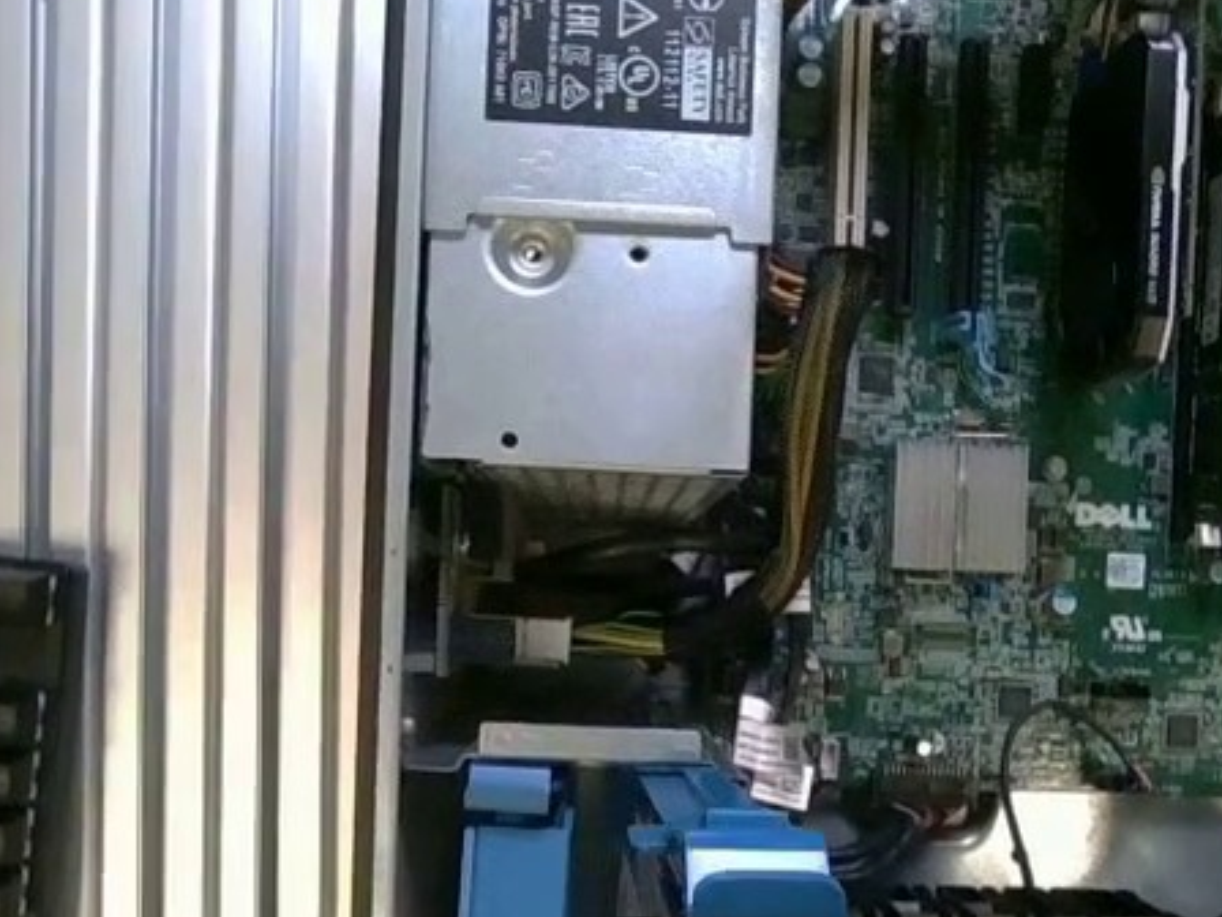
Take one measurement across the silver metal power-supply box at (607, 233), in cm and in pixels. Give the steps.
True span ≈ 6.5 cm
Opposite edges: (426, 226), (767, 241)
Apparent span = √((767 - 426)² + (241 - 226)²) = 341 px
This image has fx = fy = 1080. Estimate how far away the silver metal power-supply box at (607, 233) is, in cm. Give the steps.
Depth = focal length · true span / apparent span = 1080 · 6.5 / 341 = 20.6 cm
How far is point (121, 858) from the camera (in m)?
0.37
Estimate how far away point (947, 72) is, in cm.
35.3
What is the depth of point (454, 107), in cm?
20.1
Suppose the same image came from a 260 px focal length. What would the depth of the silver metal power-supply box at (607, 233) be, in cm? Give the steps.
Depth = focal length · true span / apparent span = 260 · 6.5 / 341 = 5.0 cm
